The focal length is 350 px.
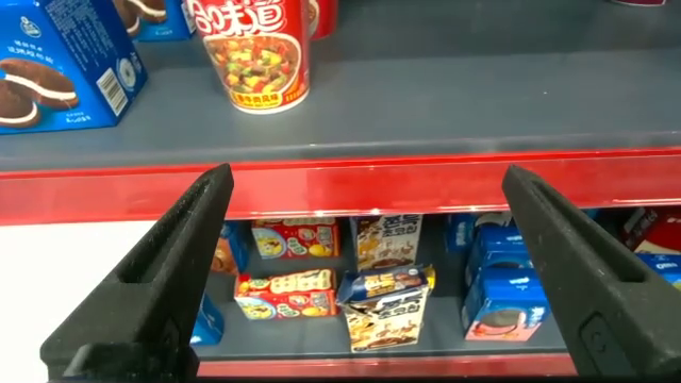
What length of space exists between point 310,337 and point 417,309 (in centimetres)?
18.0

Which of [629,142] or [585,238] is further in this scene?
[629,142]

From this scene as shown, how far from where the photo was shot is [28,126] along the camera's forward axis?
0.247 m

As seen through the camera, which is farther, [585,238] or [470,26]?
[470,26]

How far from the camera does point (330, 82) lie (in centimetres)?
28.0

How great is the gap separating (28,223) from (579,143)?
1.228 feet

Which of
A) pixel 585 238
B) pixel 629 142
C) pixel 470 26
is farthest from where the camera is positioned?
pixel 470 26

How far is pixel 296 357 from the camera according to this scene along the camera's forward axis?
513mm

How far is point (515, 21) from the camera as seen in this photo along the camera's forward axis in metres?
0.345

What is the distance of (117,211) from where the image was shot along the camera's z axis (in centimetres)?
23.6

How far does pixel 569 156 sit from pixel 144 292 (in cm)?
23.8

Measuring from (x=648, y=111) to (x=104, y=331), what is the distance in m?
0.317

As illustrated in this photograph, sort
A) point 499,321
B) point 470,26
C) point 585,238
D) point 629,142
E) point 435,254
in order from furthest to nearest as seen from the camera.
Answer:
point 435,254, point 499,321, point 470,26, point 629,142, point 585,238

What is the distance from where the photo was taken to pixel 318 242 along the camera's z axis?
0.594 metres

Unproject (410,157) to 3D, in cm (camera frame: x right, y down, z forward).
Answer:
(4.4, -2.3, 22.0)

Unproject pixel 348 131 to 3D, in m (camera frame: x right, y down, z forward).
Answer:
(0.005, -0.042, 0.231)

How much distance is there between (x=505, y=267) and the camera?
463 mm

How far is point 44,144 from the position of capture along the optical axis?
0.239m

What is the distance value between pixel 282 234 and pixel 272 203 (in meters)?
0.361

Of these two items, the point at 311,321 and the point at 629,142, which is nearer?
the point at 629,142

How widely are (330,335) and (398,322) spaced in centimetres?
12.1

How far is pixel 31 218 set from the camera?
0.785 ft

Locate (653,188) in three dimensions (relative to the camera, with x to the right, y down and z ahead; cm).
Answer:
(20.2, -0.4, 22.3)
